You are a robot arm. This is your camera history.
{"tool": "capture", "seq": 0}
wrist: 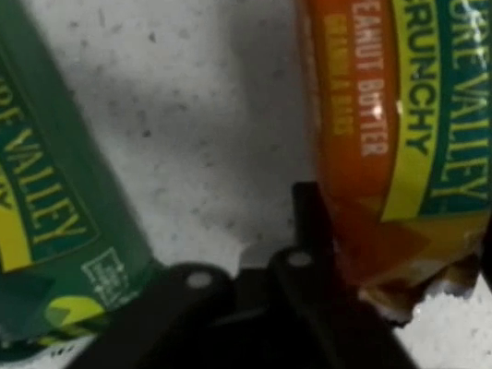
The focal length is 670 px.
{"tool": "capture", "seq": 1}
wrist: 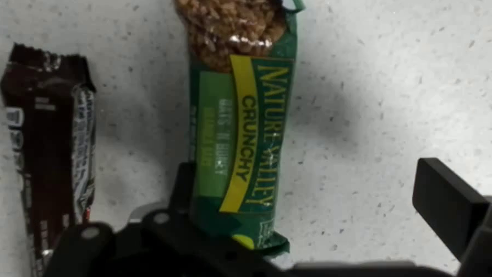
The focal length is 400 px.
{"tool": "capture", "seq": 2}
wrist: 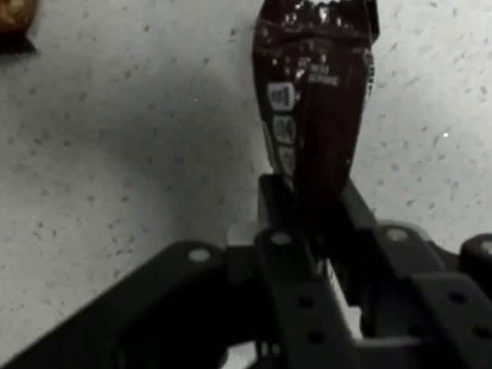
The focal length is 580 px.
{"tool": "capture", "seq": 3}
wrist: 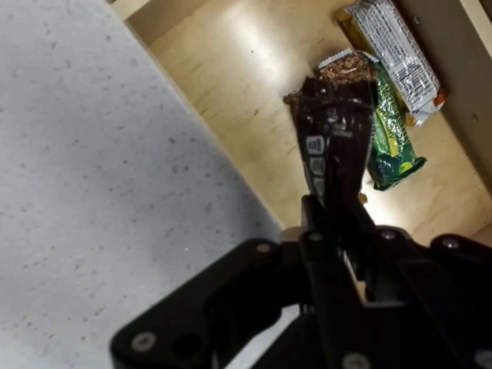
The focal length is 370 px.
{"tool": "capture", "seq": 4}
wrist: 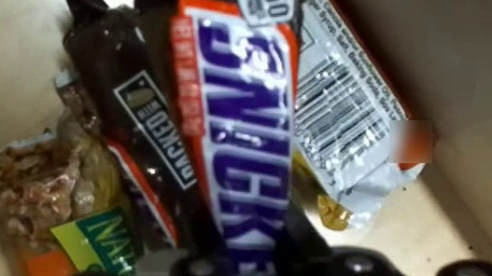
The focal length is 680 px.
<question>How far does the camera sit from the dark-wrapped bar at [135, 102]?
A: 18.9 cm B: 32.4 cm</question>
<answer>A</answer>
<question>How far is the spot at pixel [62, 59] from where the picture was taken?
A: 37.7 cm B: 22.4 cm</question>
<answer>B</answer>
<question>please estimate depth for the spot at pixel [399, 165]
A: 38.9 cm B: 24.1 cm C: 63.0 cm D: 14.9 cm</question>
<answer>B</answer>
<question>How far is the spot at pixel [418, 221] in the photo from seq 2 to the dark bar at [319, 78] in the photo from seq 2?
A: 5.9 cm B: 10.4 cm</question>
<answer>B</answer>
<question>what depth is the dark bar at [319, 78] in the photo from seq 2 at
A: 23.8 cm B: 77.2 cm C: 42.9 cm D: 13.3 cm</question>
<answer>D</answer>
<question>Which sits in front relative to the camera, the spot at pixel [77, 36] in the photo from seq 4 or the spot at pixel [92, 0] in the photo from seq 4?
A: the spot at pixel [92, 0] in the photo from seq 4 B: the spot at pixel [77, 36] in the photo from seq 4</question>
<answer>B</answer>
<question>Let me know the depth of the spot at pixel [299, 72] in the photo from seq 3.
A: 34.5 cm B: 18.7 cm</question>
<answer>A</answer>
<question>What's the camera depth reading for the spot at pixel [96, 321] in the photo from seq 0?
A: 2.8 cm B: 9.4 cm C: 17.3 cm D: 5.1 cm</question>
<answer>C</answer>
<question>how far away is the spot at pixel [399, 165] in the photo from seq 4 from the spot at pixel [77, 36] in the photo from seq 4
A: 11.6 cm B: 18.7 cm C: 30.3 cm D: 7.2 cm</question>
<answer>A</answer>
